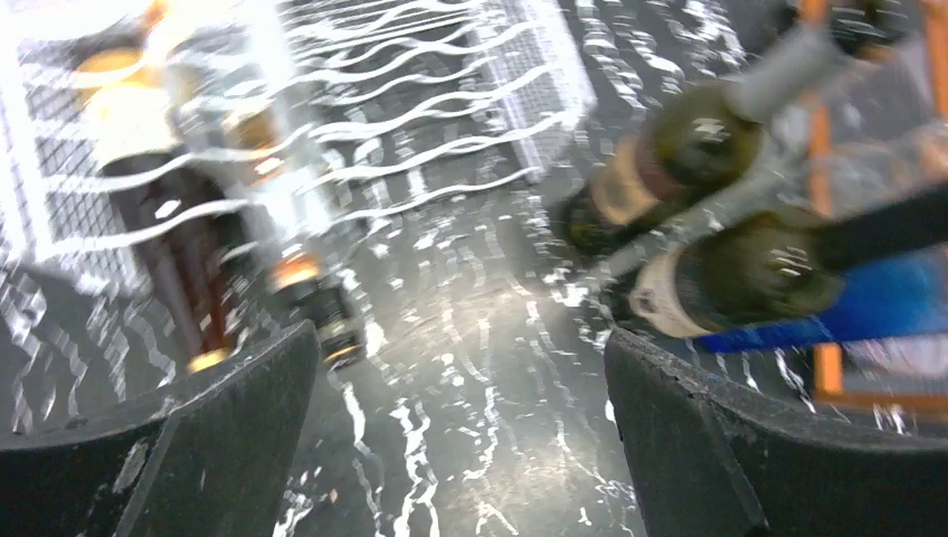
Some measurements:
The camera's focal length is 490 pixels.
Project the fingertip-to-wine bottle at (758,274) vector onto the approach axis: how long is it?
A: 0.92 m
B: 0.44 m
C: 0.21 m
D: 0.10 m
D
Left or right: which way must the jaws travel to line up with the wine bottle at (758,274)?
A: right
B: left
A
